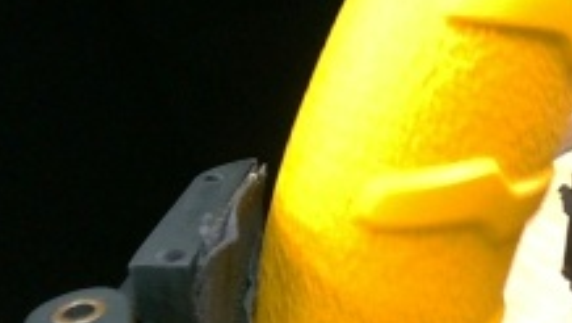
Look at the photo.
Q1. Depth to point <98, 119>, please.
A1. Approx. 109.2 centimetres

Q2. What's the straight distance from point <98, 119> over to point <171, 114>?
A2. Approx. 12.9 centimetres

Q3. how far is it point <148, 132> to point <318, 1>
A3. Approx. 41.9 centimetres

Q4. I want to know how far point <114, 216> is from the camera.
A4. Approx. 114.7 centimetres

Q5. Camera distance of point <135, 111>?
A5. Approx. 110.6 centimetres

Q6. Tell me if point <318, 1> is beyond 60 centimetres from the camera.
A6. Yes

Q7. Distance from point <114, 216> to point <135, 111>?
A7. Approx. 20.8 centimetres

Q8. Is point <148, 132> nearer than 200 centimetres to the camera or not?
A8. Yes

